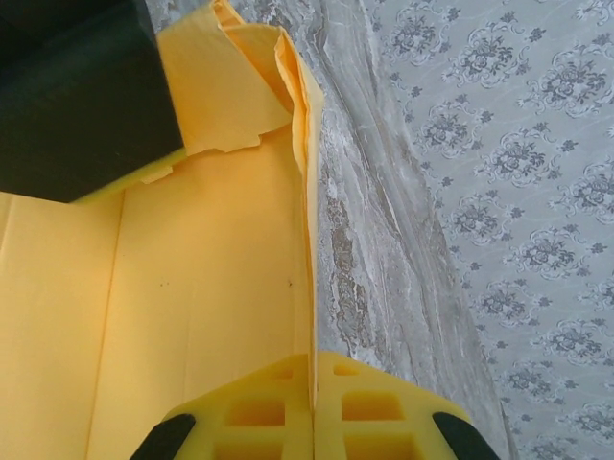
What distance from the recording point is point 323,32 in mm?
345

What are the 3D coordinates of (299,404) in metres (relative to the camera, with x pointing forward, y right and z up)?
(0.067, -0.002, -0.031)

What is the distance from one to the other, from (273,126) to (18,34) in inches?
2.74

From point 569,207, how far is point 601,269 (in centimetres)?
7.7

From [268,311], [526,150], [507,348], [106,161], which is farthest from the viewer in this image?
[507,348]

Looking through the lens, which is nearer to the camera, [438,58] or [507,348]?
[438,58]

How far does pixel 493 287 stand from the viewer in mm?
477

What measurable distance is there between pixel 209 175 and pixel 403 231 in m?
0.28

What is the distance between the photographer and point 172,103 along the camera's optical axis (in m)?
0.08

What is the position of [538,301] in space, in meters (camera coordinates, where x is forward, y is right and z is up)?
(0.452, 0.280, -0.086)

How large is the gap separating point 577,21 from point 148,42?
1.414 feet

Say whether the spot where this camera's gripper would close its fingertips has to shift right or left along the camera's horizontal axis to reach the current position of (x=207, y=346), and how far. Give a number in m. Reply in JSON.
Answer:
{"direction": "left", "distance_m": 0.036}

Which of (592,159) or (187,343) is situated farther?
(592,159)

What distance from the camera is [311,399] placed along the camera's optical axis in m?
0.07

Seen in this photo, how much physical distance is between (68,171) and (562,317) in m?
0.52

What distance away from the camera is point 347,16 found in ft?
1.27

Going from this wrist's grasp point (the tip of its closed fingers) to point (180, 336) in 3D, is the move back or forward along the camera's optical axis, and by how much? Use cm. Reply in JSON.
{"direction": "forward", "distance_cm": 4.1}

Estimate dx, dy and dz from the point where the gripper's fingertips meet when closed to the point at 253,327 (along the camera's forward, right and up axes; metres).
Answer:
(0.031, -0.019, 0.003)

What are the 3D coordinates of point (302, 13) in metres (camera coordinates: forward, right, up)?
(0.324, -0.005, 0.189)

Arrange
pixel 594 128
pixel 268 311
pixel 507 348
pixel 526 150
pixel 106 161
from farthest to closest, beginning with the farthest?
pixel 507 348 > pixel 526 150 > pixel 594 128 > pixel 268 311 > pixel 106 161

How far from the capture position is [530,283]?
1.476 ft

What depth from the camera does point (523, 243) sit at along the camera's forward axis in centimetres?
44.1

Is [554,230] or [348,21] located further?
[554,230]

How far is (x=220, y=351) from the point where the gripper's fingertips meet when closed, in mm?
46

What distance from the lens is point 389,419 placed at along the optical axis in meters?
0.07

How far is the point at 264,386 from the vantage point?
0.242 feet

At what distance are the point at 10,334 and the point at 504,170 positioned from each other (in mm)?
455
